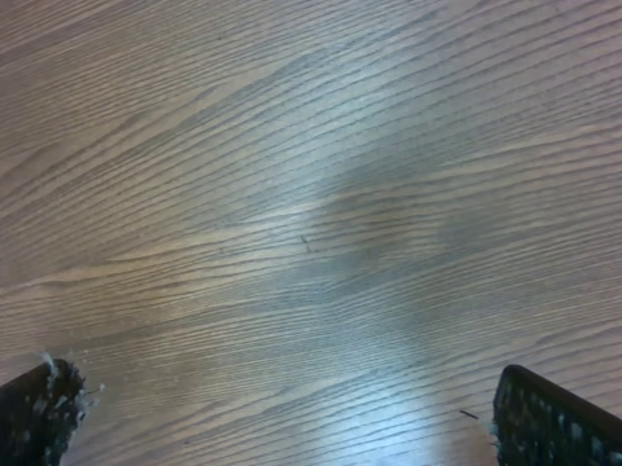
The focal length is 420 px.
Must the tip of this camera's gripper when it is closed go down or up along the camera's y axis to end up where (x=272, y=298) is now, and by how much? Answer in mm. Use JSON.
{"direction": "down", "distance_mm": 26}

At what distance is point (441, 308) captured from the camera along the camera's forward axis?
14.58 inches

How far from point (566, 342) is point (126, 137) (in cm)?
42.5

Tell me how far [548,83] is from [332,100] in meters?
0.169

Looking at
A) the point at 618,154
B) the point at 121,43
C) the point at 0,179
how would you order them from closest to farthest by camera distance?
the point at 618,154 < the point at 121,43 < the point at 0,179

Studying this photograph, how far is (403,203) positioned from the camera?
1.180ft

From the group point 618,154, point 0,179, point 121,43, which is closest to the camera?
point 618,154

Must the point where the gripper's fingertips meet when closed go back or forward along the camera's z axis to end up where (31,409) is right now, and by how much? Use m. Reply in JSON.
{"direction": "back", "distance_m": 0.022}

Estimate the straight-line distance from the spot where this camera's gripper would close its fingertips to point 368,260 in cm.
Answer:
28.1

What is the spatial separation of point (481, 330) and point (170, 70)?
1.160 ft

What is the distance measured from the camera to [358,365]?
1.268 ft

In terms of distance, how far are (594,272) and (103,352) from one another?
0.454m

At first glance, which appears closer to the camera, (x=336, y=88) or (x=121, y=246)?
(x=336, y=88)

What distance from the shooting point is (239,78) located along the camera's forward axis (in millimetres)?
357

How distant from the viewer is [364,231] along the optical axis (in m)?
0.367

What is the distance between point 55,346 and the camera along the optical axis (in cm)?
41.8

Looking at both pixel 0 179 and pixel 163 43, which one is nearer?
pixel 163 43

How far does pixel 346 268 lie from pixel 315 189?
2.94 inches

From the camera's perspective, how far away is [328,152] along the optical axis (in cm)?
35.9

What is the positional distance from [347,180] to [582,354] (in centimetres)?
24.7

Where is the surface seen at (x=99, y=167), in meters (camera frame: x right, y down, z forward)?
(-0.198, -0.061, 0.383)

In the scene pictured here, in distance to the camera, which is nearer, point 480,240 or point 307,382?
point 480,240

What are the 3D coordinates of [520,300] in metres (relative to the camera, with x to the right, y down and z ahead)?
(0.177, 0.058, 0.362)

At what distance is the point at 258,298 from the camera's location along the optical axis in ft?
1.268

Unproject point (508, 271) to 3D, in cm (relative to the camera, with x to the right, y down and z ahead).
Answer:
(16.6, 3.2, 36.0)

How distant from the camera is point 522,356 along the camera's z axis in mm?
370

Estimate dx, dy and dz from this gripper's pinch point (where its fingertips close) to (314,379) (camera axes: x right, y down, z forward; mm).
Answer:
(7, 103, 299)
